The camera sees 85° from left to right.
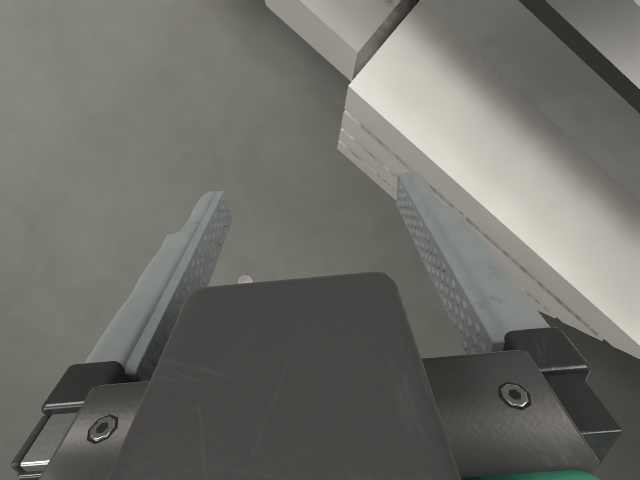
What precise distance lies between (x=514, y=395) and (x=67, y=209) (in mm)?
1192

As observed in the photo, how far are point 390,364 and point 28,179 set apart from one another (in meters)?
1.263

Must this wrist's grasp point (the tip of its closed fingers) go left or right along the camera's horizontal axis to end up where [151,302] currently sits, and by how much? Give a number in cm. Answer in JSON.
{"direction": "left", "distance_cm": 4.4}

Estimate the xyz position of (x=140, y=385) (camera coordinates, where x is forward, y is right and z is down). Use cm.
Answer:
(6.4, -3.3, 2.7)

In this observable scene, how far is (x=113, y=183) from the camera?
3.187 ft

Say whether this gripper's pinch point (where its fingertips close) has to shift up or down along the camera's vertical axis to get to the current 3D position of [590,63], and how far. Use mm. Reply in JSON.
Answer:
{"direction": "up", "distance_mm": 80}

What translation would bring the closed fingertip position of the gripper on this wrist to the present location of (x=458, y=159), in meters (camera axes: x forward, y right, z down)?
(0.164, 0.136, -0.056)

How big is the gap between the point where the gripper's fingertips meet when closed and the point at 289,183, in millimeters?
811

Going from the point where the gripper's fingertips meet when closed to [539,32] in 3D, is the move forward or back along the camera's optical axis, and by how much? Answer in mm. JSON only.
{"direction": "forward", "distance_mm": 38}

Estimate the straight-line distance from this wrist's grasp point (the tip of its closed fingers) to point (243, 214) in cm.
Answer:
83.4

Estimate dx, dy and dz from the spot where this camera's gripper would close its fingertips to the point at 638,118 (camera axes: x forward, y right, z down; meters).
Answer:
(0.038, 0.192, -0.052)

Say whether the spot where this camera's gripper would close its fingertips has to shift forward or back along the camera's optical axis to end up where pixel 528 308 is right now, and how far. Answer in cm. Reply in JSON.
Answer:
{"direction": "back", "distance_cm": 8.4}

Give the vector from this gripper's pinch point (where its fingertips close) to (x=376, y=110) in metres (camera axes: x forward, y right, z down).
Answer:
(0.161, 0.057, -0.102)

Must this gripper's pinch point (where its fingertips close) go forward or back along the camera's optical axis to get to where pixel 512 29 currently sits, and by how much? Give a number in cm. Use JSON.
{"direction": "forward", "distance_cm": 5.0}

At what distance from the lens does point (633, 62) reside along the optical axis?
0.188 meters

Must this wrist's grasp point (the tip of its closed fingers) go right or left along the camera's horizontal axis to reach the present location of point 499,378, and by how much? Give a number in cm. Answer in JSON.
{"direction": "right", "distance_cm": 3.4}

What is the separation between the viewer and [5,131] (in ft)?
3.163

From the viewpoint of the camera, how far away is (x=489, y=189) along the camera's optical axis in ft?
1.093

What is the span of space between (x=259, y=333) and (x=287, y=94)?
0.989 meters

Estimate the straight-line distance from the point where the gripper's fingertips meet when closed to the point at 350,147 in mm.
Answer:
422
